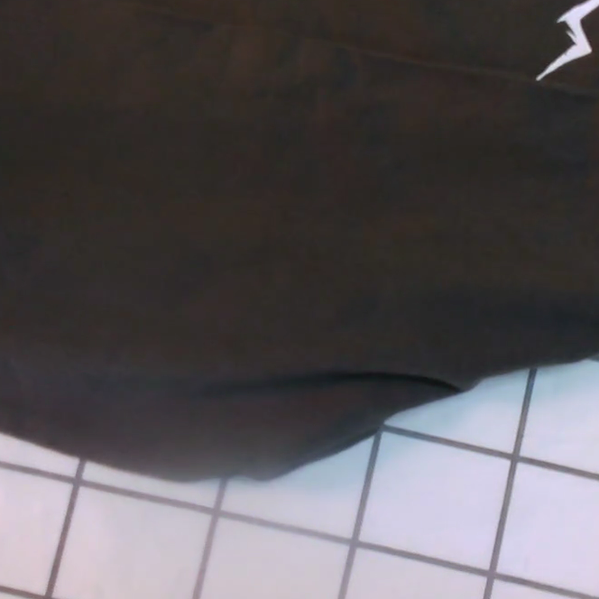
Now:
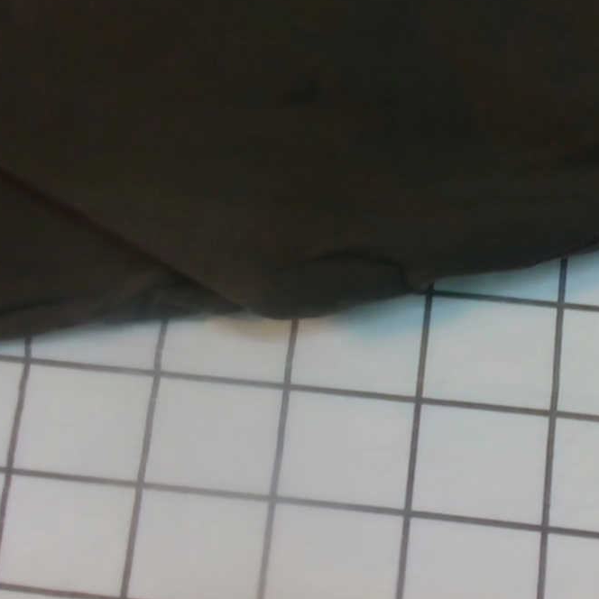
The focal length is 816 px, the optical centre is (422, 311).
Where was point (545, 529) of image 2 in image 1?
[516, 458]
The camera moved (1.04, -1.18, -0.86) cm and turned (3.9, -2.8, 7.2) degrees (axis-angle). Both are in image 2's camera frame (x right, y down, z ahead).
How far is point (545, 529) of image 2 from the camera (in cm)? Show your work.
Same point in image 1: (516, 458)
Lens distortion: small
With the camera's turn undone = (516, 458) rotated by (-3.9, 2.8, -7.2) degrees = (580, 501)
Disparity in x = 580 - 545 = 35 px
Pixels from centre = 580 - 422 = 158 px
Depth = (focal length × move right - pixels from centre × move ahead) / disparity = (816 × 1.04 - 158 × (-0.86)) / 35 = (848.64 - (-135.88)) / 35 = 984.52 / 35 = 28.1 cm
